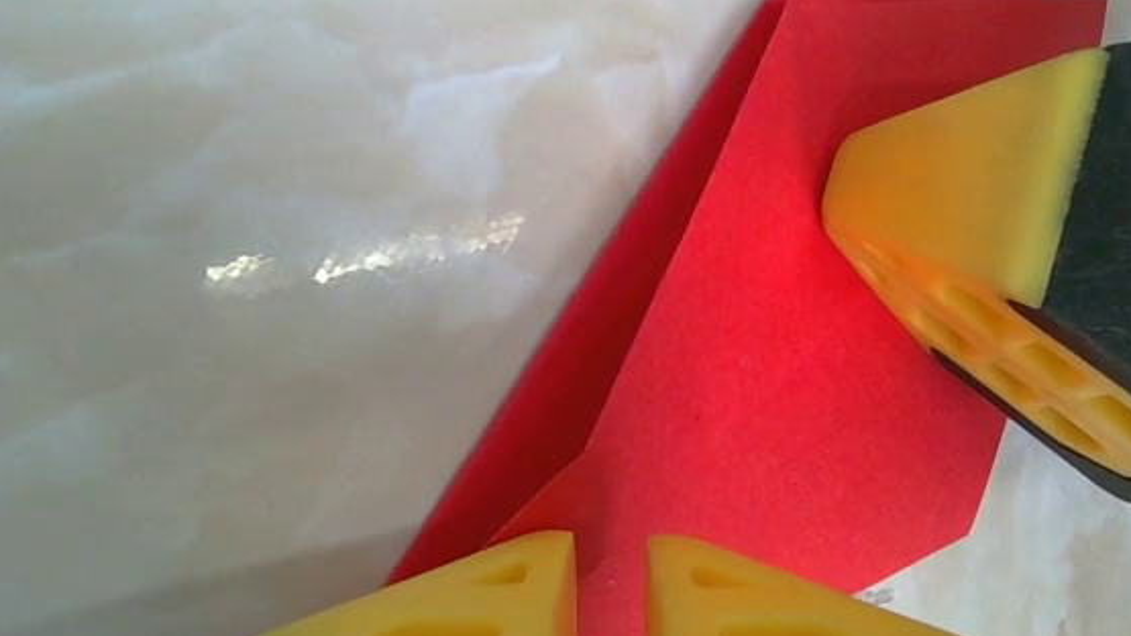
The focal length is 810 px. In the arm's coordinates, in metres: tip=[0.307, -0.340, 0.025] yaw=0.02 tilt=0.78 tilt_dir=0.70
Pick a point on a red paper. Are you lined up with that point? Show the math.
Red paper: at (724, 394)
Spot straight below the gripper: (565, 551)
Offset right in the image ≈ 0.027 m
Offset up in the image ≈ 0.018 m
Image right, in the arm's axes = (cos(yaw), sin(yaw)) = (cos(0.02), sin(0.02)) = (1.000, 0.020)
Image up, in the arm's axes = (-sin(yaw), cos(yaw)) = (-0.020, 1.000)
Move = offset right × image right + offset up × image up = 0.027 × (1.000, 0.020) + 0.018 × (-0.020, 1.000) = (0.027, 0.019) m
Goal = tip + move = (0.307, -0.340) + (0.027, 0.019) = (0.334, -0.321) m
Distance to move = √(0.027² + 0.019²) = 0.033 m
Lined up (within 0.02 m)? 0.033 ≥ 0.02, so no
